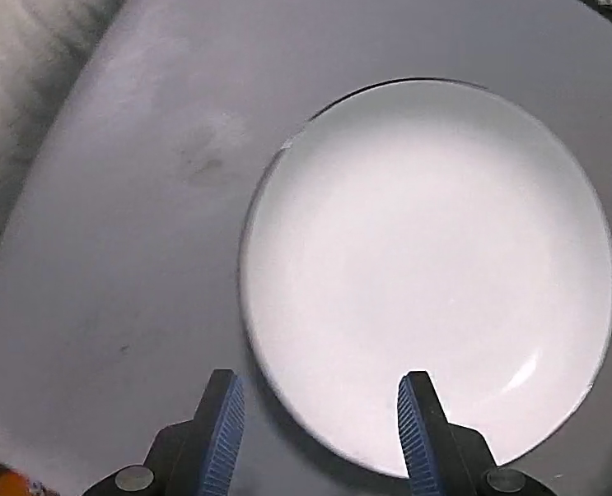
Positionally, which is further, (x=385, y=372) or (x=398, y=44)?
(x=398, y=44)

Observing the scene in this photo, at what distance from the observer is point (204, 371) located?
0.22m

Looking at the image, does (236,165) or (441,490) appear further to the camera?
(236,165)

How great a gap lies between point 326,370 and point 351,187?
82mm

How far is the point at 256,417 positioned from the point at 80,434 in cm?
8.2

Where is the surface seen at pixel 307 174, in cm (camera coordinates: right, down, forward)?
(0.1, -3.2, 21.8)

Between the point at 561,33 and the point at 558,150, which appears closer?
the point at 558,150

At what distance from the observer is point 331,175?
8.80 inches

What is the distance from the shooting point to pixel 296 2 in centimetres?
25.0

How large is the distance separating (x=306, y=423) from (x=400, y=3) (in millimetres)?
223

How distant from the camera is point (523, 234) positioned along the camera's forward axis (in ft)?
0.78

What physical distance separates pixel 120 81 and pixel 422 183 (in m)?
0.16

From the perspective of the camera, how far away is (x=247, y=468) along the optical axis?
0.21m

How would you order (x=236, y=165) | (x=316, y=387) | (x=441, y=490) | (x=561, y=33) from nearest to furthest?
(x=441, y=490)
(x=316, y=387)
(x=236, y=165)
(x=561, y=33)

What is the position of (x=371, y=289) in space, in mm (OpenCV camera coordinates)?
(29, 19, 228)

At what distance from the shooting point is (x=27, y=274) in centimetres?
21.1

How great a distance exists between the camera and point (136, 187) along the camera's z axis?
0.22 m

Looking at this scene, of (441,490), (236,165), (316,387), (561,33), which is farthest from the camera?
(561,33)

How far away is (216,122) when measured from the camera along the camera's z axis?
0.768 feet

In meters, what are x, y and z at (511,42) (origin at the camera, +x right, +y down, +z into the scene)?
(0.121, -0.122, 0.265)

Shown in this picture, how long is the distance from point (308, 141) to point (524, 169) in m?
0.11

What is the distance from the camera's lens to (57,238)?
216mm
